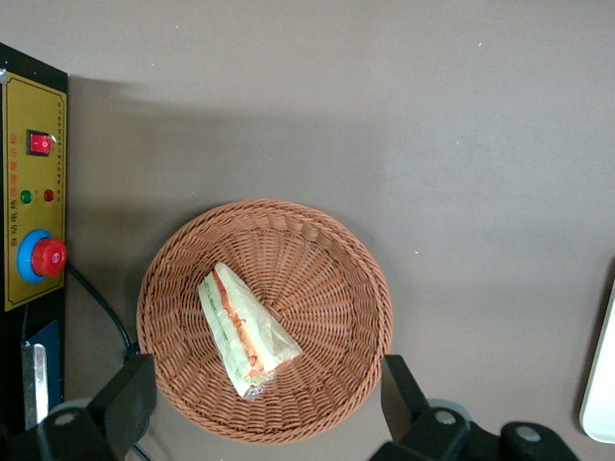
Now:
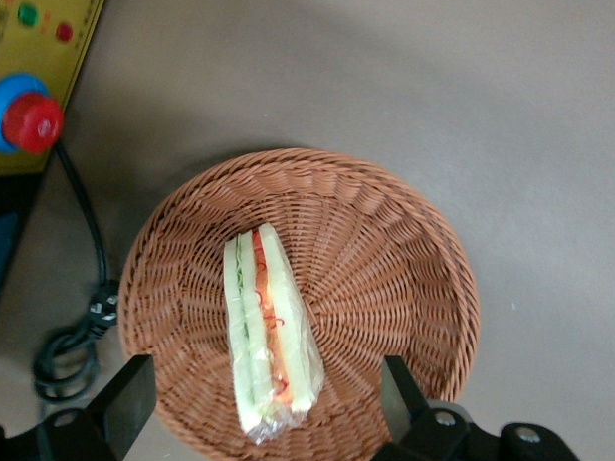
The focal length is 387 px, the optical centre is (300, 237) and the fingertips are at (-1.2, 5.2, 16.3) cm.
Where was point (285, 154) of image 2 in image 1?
[209, 214]
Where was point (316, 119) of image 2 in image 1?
[227, 182]
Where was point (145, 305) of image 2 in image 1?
[160, 348]
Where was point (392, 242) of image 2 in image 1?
[309, 242]
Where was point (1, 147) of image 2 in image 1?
[34, 279]
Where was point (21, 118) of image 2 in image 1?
[41, 257]
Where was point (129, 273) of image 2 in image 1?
[141, 329]
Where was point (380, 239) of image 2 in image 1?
[301, 243]
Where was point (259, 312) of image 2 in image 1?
[228, 320]
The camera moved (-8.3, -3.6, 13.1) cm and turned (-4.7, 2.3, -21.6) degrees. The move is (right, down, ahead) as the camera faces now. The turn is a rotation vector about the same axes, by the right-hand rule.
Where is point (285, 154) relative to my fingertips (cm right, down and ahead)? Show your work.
Same point in image 1: (209, 214)
Lens distortion: small
Without the rotation = (209, 214) rotated by (4.7, -2.3, 21.6) degrees = (213, 147)
Disparity in x = 213 - 285 = -72 px
Pixels from centre = 213 - 300 = -87 px
Depth = (focal length · move right - pixels from centre · move ahead) / disparity = (387 · (-8.3) - (-87) · 13.1) / (-72) = (-3212.1 - (-1139.7)) / (-72) = -2072.4 / (-72) = 28.8 cm
Right of the camera = (x - centre x) · depth / focal length = (285 - 300) · 28.8 / 387 = -1.1 cm
Down from the camera = (y - centre y) · depth / focal length = (154 - 237) · 28.8 / 387 = -6.2 cm
Offset = (right, down, depth) - fingertips = (-1.1, -6.2, 28.8) - (-1.2, 5.2, 16.3) = (0.1, -11.4, 12.5) cm
Between the fingers? no
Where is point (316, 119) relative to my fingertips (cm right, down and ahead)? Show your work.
Same point in image 1: (227, 182)
Lens distortion: small
Without the rotation = (227, 182) rotated by (4.7, -2.3, 21.6) degrees = (242, 123)
Disparity in x = 242 - 316 = -74 px
Pixels from centre = 242 - 300 = -58 px
Depth = (focal length · move right - pixels from centre · move ahead) / disparity = (387 · (-8.3) - (-58) · 13.1) / (-74) = (-3212.1 - (-759.8)) / (-74) = -2452.3 / (-74) = 33.1 cm
Right of the camera = (x - centre x) · depth / focal length = (316 - 300) · 33.1 / 387 = 1.4 cm
Down from the camera = (y - centre y) · depth / focal length = (119 - 237) · 33.1 / 387 = -10.1 cm
Offset = (right, down, depth) - fingertips = (1.4, -10.1, 33.1) - (-1.2, 5.2, 16.3) = (2.6, -15.3, 16.8) cm
Between the fingers? no
